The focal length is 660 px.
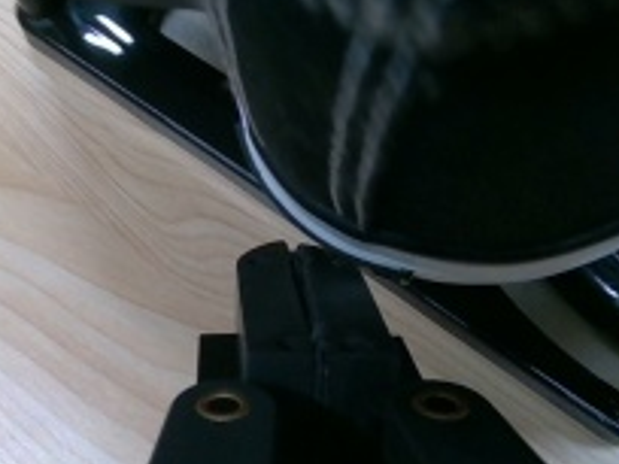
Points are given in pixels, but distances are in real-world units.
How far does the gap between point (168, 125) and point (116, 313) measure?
70mm

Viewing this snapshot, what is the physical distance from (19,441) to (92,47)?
14.4 centimetres

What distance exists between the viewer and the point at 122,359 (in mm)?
220

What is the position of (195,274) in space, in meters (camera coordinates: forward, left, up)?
(0.230, 0.040, -0.015)

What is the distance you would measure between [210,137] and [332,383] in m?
0.168

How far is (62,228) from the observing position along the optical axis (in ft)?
0.764

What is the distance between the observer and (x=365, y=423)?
3.15 inches

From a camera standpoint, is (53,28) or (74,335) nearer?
(74,335)

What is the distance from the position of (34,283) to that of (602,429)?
0.194 metres

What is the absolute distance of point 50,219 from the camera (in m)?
0.234

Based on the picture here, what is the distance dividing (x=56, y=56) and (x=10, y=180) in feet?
0.171

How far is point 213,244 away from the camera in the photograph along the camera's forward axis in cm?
23.4

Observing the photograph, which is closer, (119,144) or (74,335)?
(74,335)

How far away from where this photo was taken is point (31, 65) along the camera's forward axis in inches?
9.96

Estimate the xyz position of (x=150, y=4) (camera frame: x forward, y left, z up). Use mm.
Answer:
(154, 38, 54)

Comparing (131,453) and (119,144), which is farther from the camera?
(119,144)

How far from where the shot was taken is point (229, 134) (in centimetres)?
23.5

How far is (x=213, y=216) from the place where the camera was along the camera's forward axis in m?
0.237

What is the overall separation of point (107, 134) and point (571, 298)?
17.8 cm

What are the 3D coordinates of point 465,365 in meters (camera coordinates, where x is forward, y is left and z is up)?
(0.224, -0.051, -0.044)

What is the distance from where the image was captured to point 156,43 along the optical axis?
242 millimetres
